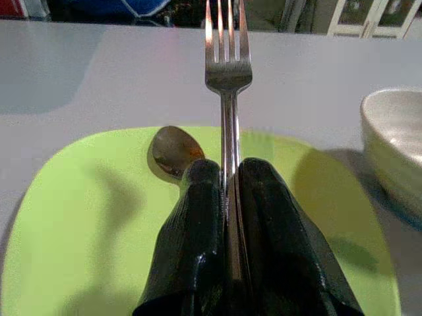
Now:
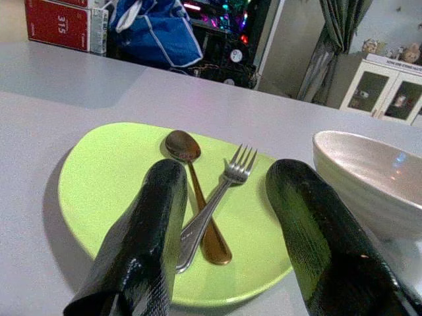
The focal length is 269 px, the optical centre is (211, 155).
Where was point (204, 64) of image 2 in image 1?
[174, 5]
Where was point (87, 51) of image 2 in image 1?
[24, 17]
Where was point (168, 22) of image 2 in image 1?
out of view
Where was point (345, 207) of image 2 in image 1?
on the gripper
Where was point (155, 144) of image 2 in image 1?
[139, 158]
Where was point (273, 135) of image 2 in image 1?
[279, 97]
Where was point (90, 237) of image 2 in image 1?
out of view
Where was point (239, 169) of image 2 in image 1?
hidden
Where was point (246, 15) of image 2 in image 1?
out of view
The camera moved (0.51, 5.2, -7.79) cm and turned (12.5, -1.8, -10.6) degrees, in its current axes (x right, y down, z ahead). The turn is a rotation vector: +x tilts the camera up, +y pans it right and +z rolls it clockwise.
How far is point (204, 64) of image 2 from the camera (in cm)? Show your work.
In image 1: (174, 5)
Lens distortion: small
With the camera's turn undone = (174, 5) rotated by (-12.5, 1.8, 10.6) degrees = (206, 72)
Disparity in y = 72 - 64 = 8 px, too small to triangulate
Depth by eye ~ 97.1 cm
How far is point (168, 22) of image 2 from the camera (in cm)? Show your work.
In image 1: out of view, so can't triangulate
Depth by eye ~ 80.1 cm
